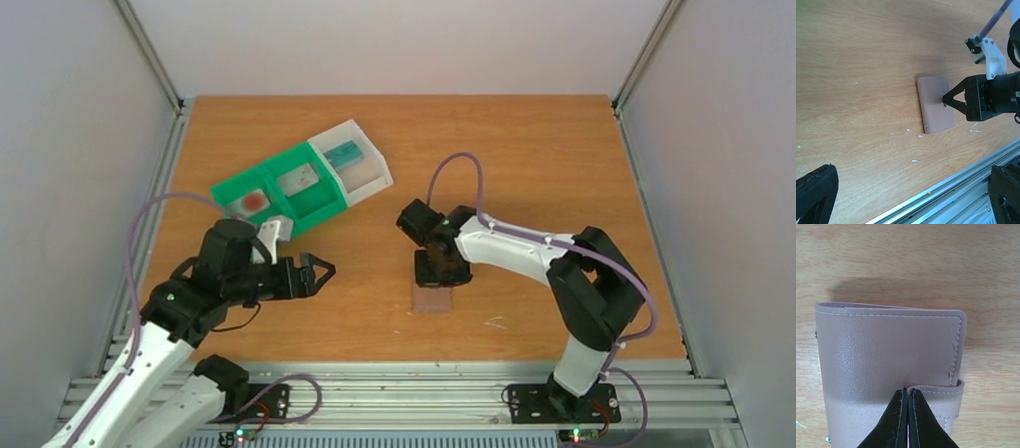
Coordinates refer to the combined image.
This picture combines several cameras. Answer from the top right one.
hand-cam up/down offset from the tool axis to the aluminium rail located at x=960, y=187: 24.2 cm down
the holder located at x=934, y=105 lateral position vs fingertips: 3.9 cm to the right
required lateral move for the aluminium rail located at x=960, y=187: right
